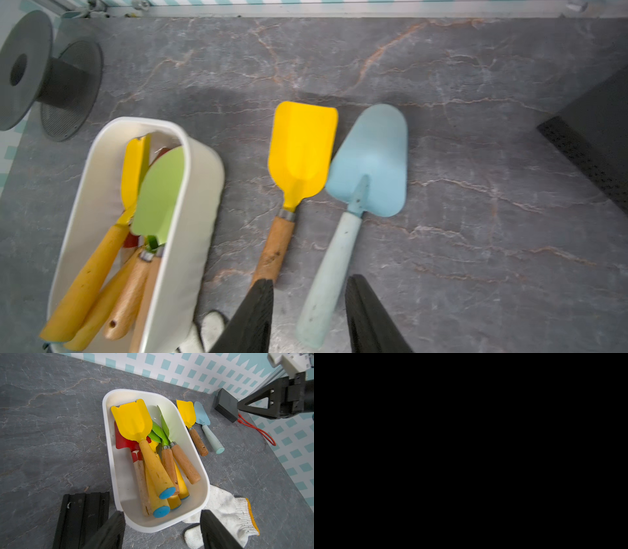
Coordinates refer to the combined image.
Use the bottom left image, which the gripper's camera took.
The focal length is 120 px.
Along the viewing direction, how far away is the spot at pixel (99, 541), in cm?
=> 6.6 centimetres
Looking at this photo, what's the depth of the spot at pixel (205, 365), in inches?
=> 18.3 inches
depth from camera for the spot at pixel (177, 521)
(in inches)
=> 6.5 inches
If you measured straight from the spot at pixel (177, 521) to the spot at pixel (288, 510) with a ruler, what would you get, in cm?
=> 44.9 centimetres
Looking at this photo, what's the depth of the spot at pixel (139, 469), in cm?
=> 21.7 centimetres
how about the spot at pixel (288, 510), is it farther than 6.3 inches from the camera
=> yep
